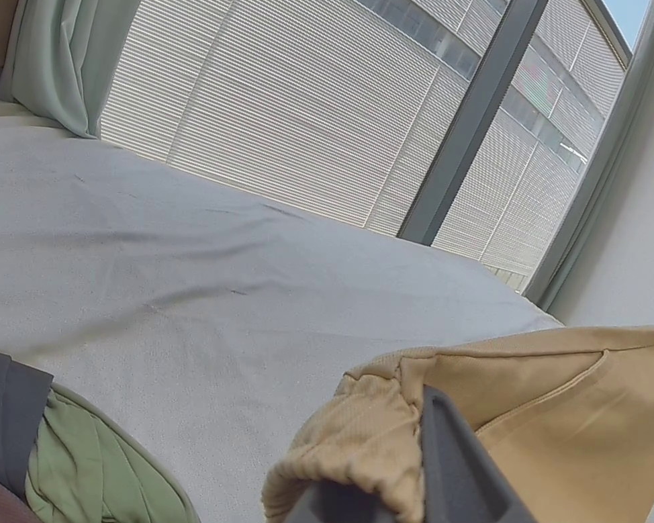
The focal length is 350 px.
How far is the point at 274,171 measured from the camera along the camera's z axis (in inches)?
48.48

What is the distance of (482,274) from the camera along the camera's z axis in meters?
1.419

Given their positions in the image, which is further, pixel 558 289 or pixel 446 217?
pixel 558 289

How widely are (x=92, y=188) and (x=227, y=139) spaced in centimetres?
57.8

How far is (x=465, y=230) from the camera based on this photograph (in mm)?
1604

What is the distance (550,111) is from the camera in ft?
4.839

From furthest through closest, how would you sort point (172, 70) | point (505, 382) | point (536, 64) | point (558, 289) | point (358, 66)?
1. point (558, 289)
2. point (536, 64)
3. point (358, 66)
4. point (172, 70)
5. point (505, 382)

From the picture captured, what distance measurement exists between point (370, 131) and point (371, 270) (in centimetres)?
65.8

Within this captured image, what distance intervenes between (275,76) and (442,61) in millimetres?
712

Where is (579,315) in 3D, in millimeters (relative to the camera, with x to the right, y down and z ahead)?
(1464, 367, 1726)

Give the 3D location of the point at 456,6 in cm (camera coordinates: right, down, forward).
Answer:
(50.3, -106.3, 114.2)

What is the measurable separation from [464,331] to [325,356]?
1.366 ft

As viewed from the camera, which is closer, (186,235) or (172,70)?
(186,235)

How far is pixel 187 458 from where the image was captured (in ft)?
0.924

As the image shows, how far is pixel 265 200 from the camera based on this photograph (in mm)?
1093

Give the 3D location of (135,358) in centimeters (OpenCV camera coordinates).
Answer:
(-19.9, 10.3, 34.8)

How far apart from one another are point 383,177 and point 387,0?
710 millimetres

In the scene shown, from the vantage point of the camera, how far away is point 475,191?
151.1cm

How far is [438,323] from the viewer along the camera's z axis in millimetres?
747

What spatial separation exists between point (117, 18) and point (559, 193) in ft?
7.324

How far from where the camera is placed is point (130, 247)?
516 millimetres

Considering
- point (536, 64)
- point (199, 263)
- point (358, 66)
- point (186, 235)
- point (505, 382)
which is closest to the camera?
point (505, 382)

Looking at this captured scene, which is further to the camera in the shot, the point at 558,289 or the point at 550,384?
the point at 558,289
